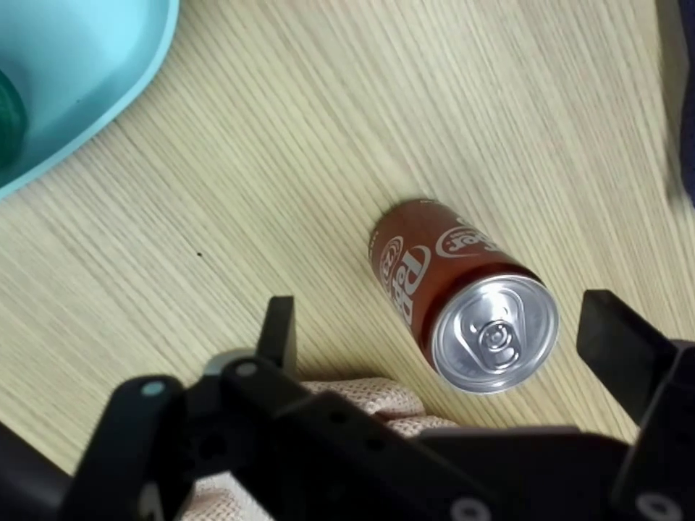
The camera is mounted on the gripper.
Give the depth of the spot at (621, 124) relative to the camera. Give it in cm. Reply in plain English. The distance between the lens and the spot at (621, 124) is 30.0 cm.
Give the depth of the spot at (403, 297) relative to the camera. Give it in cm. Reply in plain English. The distance between the lens and the spot at (403, 297) is 23.7 cm.
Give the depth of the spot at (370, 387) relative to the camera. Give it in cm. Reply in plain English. The distance between the lens and the spot at (370, 387) is 30.5 cm.
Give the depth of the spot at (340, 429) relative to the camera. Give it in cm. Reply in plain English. The distance between the lens and the spot at (340, 429) is 9.0 cm.
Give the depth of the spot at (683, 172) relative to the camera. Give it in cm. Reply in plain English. The distance between the lens and the spot at (683, 172) is 31.6 cm.
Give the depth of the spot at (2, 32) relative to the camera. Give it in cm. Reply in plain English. The distance between the lens and the spot at (2, 32) is 22.9 cm.
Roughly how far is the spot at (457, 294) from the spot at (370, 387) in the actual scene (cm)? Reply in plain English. The Euclidean distance from the spot at (457, 294) to the spot at (370, 387) measures 12.0 cm.
